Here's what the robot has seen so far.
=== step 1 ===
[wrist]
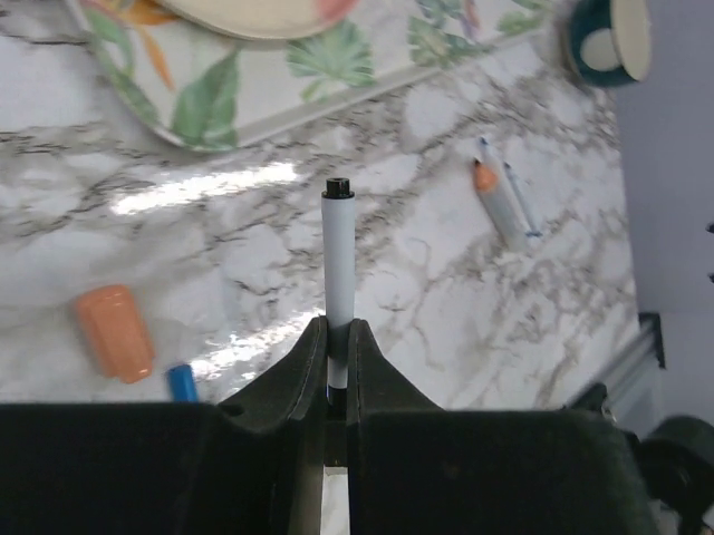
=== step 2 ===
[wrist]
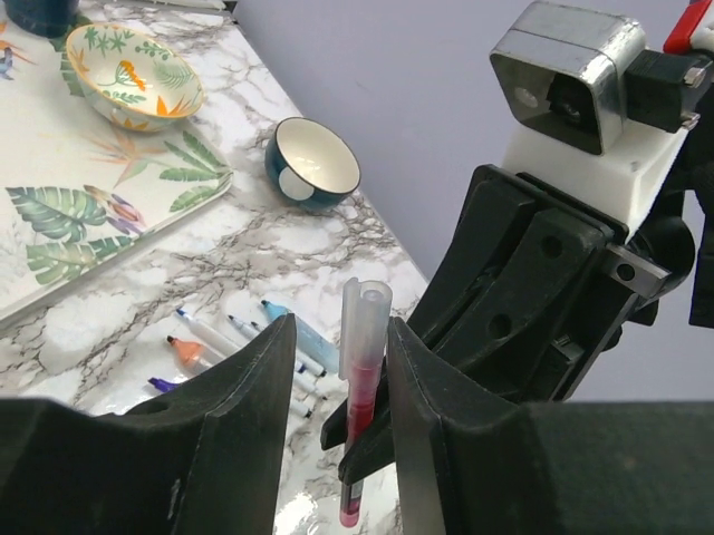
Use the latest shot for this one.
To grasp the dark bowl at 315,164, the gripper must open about 110 millimeters.
